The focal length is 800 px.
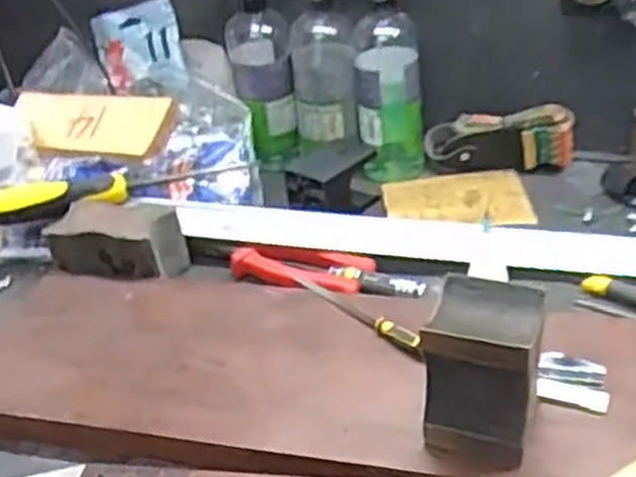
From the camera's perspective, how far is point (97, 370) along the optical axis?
0.605m

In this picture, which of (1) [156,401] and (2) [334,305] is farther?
(2) [334,305]

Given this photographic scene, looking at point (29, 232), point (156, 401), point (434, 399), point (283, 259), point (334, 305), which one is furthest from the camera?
point (29, 232)

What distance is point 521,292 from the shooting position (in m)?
0.477

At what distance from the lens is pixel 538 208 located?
30.26 inches

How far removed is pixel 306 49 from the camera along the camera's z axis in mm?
820

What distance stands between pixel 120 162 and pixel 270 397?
0.360m

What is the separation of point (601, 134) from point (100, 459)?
22.17 inches

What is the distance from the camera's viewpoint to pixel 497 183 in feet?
2.674

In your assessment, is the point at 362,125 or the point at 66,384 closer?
the point at 66,384

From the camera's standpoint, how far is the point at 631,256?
681 millimetres

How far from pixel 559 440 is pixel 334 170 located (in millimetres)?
387

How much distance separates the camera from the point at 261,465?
52.2cm

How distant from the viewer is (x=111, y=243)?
702mm

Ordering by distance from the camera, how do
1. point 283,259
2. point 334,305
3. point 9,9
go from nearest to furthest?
1. point 334,305
2. point 283,259
3. point 9,9

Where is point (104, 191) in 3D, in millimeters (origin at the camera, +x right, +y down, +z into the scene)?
(-196, -43, 757)

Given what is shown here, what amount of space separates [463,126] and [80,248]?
0.399 m

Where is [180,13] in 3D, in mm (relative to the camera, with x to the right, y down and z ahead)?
(-151, -248, 904)

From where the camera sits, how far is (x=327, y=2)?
0.795 m

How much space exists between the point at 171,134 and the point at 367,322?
13.93 inches

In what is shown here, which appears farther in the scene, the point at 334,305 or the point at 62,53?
the point at 62,53

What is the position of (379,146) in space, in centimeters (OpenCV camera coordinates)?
(6.4, -9.5, 82.5)

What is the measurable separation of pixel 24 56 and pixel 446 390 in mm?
677
